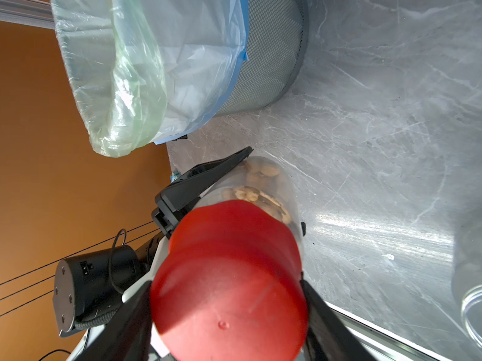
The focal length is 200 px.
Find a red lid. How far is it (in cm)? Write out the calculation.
Pixel: (226, 297)
Edges: (153, 280), (299, 280)
Apparent span = 299 - 153 = 146 px
Real span ~ 5.8 cm
Distance from the camera = focal length * real span / apparent span = 200 * 5.8 / 146 = 7.9 cm
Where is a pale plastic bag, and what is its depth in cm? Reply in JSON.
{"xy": [152, 55], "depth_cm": 14.5}
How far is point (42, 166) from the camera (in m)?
0.563
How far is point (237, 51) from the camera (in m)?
0.201
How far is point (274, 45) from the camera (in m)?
0.268
